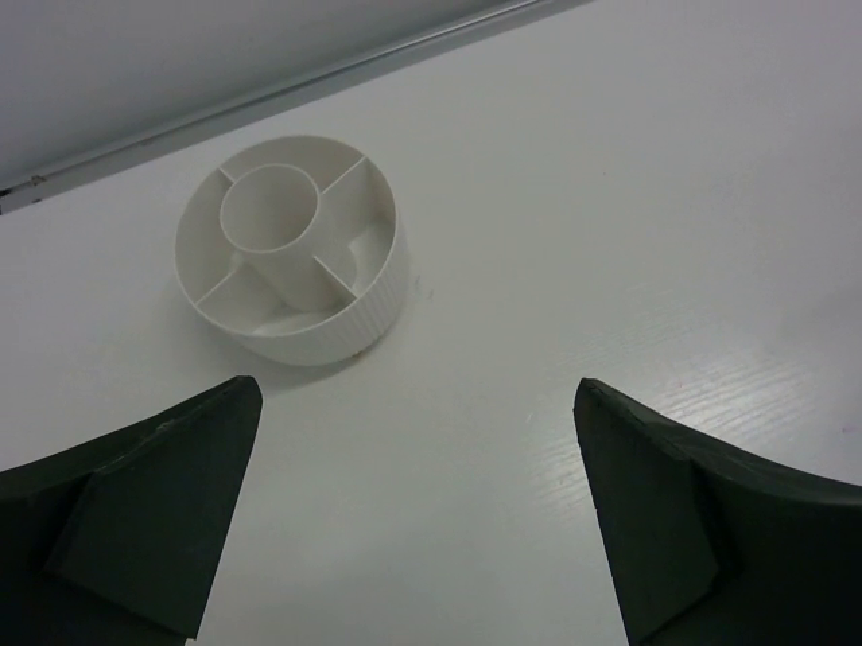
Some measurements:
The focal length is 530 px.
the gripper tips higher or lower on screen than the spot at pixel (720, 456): Higher
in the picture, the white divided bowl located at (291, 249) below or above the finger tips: Above
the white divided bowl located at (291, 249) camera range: 31 centimetres
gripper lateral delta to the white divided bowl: Left: 8 centimetres
